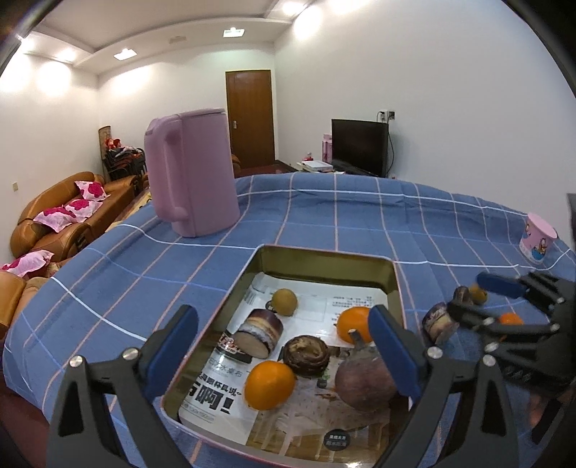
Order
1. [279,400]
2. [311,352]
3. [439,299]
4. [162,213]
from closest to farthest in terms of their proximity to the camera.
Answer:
1. [279,400]
2. [311,352]
3. [439,299]
4. [162,213]

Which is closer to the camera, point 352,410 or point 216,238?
point 352,410

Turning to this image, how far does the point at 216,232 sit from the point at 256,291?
0.176 metres

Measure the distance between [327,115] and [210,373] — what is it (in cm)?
272.1

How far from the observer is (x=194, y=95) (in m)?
3.138

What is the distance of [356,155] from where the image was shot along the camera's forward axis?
1722 millimetres

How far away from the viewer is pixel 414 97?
3.504 ft

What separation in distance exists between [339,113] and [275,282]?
7.772 ft

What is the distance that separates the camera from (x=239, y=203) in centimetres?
46.2

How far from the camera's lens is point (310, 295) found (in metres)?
0.238

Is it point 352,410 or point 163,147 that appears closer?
point 352,410

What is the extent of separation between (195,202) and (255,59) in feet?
14.811

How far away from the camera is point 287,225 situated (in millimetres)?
382

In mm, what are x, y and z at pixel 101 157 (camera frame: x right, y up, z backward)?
(-3290, 1614, -2763)

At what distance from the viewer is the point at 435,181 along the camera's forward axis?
1162mm

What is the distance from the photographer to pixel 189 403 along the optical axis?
124 millimetres

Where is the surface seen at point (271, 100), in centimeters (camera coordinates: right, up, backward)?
(-19.6, 287.5, -367.4)

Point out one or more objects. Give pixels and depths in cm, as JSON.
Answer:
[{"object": "small brown fruit", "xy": [284, 301], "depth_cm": 20.8}, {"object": "lilac kettle", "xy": [193, 173], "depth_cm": 31.5}, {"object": "round purple fruit", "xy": [365, 381], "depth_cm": 11.1}, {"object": "blue checked cloth", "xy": [323, 215], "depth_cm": 40.0}]
